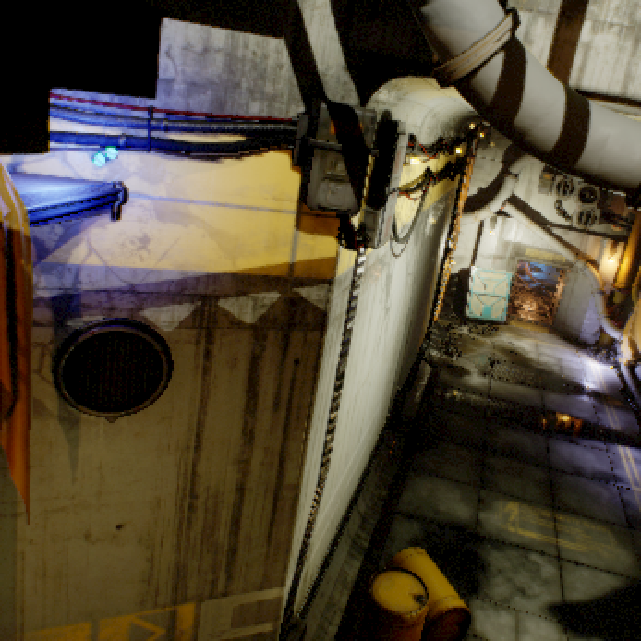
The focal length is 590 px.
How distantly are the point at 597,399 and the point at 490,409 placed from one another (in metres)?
3.97

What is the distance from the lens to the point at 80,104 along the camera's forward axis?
4.18 meters

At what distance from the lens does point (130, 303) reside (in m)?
4.79

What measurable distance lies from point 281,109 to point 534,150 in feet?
6.39

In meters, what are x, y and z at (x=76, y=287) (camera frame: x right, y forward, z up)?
(-1.76, 4.64, 0.26)

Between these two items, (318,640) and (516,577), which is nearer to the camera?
(318,640)

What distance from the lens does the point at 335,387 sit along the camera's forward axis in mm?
6245

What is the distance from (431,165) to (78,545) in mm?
7173

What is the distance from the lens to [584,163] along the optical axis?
367 cm

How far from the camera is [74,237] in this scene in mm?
4500

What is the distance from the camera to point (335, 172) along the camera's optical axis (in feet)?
14.7

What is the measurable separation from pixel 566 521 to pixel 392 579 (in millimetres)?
5134

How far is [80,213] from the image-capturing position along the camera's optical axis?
4179 mm

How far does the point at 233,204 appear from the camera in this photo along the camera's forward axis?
471 centimetres

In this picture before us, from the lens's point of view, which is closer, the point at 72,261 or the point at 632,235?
the point at 72,261

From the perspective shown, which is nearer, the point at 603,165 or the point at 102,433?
the point at 603,165

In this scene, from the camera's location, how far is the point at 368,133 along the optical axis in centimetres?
440

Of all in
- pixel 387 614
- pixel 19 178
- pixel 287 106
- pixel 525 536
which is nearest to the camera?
pixel 19 178

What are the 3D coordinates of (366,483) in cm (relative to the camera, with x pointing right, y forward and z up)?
(90, 1112, -298)

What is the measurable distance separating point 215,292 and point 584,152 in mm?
3005

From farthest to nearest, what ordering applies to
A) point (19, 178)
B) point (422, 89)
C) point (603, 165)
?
1. point (422, 89)
2. point (19, 178)
3. point (603, 165)

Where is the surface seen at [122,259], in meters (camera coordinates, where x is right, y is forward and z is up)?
(-1.44, 4.65, 0.47)

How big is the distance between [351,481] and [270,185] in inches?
230
